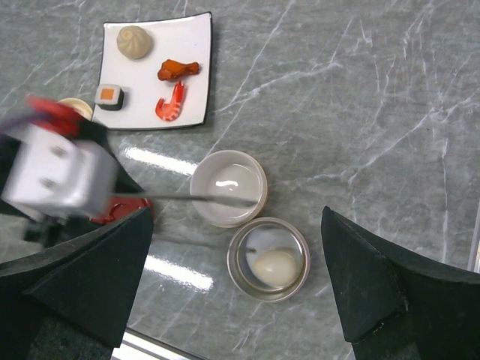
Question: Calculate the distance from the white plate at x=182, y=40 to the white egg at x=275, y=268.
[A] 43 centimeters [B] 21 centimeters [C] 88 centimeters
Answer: A

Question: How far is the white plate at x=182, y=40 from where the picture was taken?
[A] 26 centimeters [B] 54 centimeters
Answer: B

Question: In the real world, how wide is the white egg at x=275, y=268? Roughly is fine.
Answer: 6 centimeters

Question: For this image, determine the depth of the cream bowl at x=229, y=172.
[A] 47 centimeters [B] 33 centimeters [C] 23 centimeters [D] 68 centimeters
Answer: A

